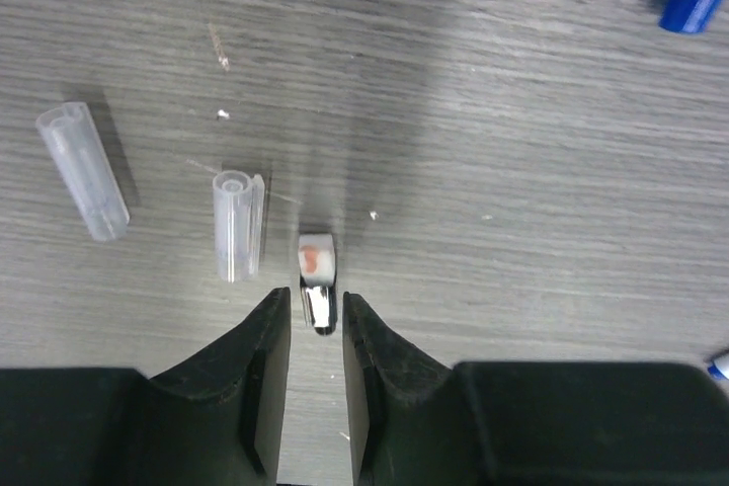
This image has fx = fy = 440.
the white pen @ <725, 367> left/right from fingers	0.184 m to the right.
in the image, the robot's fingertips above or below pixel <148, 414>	Above.
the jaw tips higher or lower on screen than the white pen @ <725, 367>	Higher.
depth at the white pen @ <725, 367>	0.194 m.
